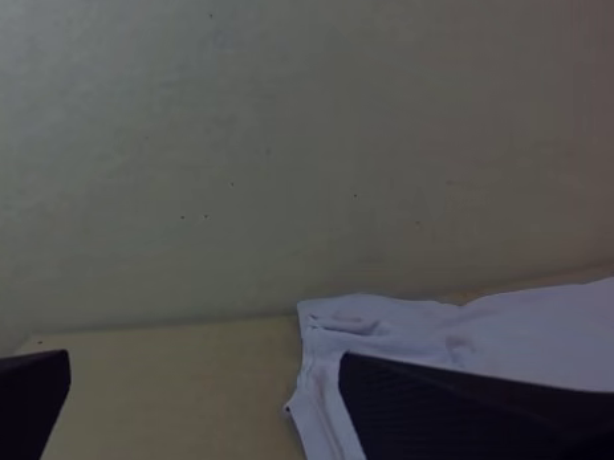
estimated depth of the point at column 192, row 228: 553 millimeters.
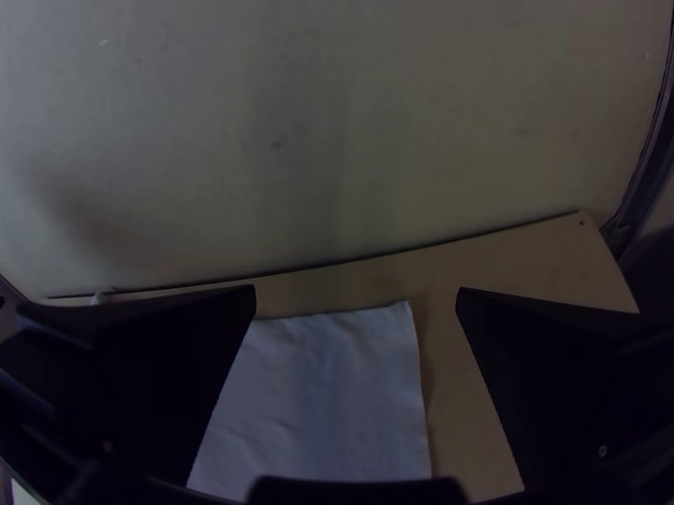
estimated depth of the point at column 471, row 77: 242 millimeters.
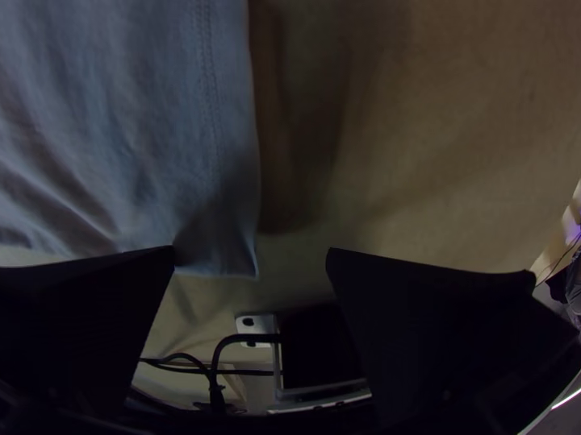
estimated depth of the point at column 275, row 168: 104 millimeters.
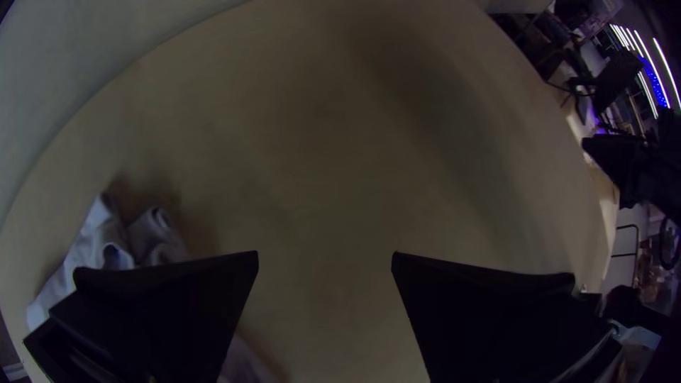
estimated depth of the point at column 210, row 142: 197 millimeters.
